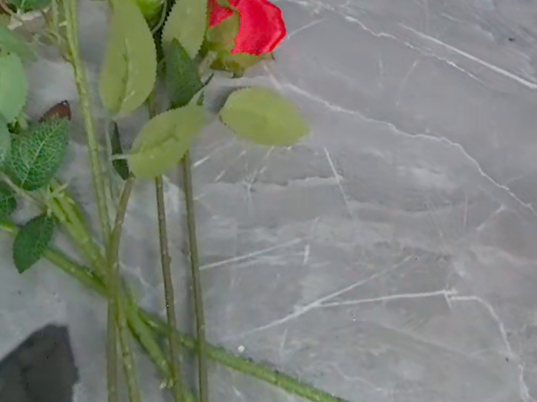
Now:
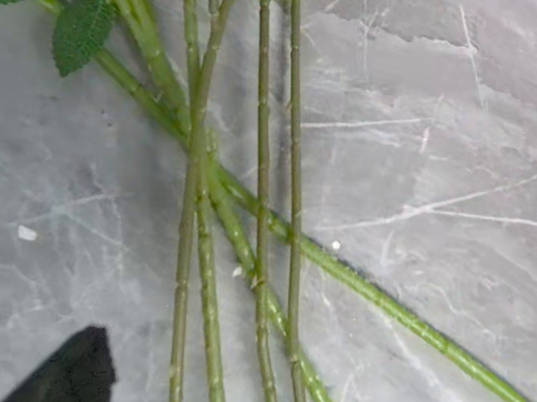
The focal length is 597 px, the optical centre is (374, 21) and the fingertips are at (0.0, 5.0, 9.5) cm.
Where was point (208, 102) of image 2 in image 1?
[122, 262]
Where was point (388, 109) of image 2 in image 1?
[273, 238]
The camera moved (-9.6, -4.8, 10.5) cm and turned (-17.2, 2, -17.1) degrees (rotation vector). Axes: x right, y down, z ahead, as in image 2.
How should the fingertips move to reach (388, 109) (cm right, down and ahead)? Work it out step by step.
Same point in image 1: (273, 238)
Lens distortion: small
Corrected for the turn = (273, 238) rotated by (17.2, -2, 17.1) degrees = (226, 14)
Shift in x = 226 - 388 = -162 px
Pixels from centre = 226 - 374 = -148 px
Depth = (focal length * move right - pixels from centre * move ahead) / shift = (597 * (-9.6) - (-148) * 10.5) / (-162) = (-5731.2 - (-1554)) / (-162) = -4177.2 / (-162) = 25.8 cm
Right of the camera ≈ 0.6 cm
Down from the camera ≈ 3.6 cm
From the fingertips = (right, down, depth) - fingertips = (0.6, 3.6, 25.8) - (0.0, 5.0, 9.5) = (0.6, -1.4, 16.3) cm
Between the fingers? no
